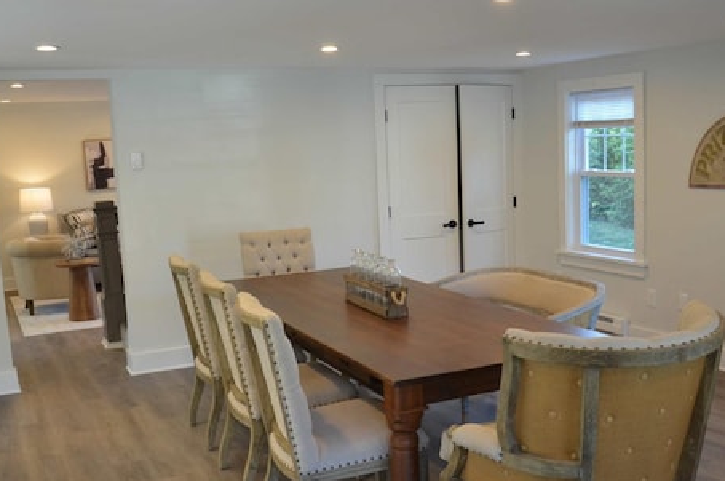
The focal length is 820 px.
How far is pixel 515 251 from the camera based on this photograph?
7.08 m

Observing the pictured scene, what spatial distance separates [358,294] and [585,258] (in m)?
2.85

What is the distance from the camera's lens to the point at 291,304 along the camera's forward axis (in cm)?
425

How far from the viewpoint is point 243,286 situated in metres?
4.85

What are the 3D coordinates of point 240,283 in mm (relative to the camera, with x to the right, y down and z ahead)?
(-730, 259, 4946)

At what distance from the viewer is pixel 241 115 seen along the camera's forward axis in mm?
6005

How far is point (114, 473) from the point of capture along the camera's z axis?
403cm

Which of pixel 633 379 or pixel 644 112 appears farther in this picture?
pixel 644 112

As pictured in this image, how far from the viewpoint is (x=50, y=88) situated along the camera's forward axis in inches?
306

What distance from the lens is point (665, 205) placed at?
18.3 ft

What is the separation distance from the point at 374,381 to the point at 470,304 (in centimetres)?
95

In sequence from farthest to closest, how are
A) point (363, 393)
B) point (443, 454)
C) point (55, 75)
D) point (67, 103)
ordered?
point (67, 103) > point (55, 75) > point (363, 393) > point (443, 454)

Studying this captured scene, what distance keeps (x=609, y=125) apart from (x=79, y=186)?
6425 mm

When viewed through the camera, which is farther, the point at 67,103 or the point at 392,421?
the point at 67,103

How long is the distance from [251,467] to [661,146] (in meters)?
3.58

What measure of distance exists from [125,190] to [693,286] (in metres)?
3.90

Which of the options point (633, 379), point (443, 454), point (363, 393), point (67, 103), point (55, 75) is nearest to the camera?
point (633, 379)

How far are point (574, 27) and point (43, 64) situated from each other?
10.4 ft

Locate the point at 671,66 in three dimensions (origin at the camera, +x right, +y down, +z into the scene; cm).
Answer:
(204, -115, 541)

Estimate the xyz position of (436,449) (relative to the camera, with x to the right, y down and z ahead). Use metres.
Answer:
(0.38, 1.06, 4.15)

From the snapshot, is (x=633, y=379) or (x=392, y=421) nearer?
(x=633, y=379)

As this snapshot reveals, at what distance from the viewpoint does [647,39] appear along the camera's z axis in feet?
15.5

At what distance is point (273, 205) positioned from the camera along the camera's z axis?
20.2 ft
